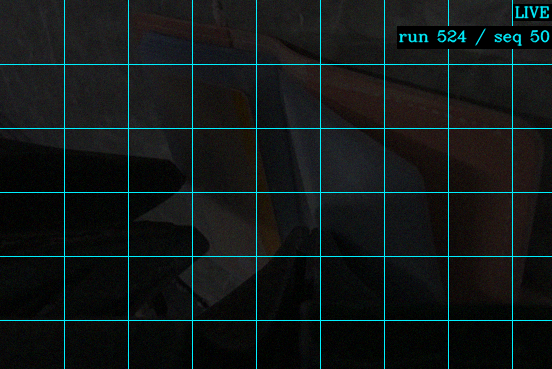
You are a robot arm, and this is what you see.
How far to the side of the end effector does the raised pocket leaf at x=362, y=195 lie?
right: 0.5 inches
